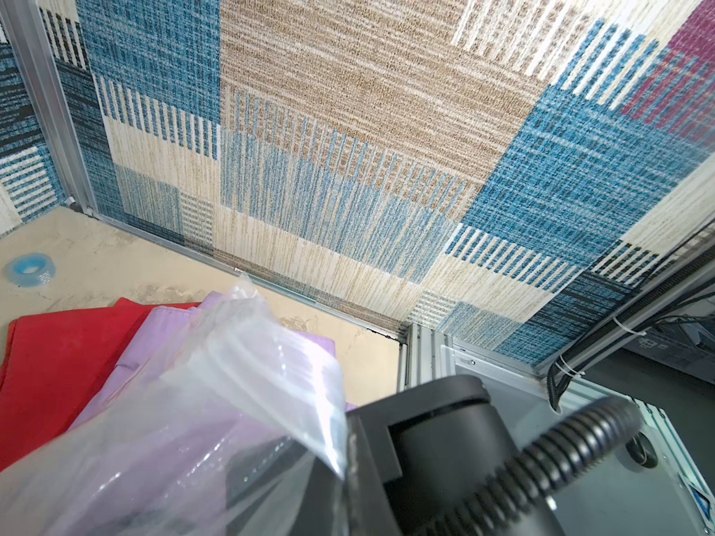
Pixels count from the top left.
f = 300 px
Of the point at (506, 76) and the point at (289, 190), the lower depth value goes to the point at (506, 76).
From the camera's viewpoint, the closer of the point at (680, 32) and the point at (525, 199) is the point at (680, 32).
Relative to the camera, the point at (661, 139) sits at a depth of 35.8 centimetres.
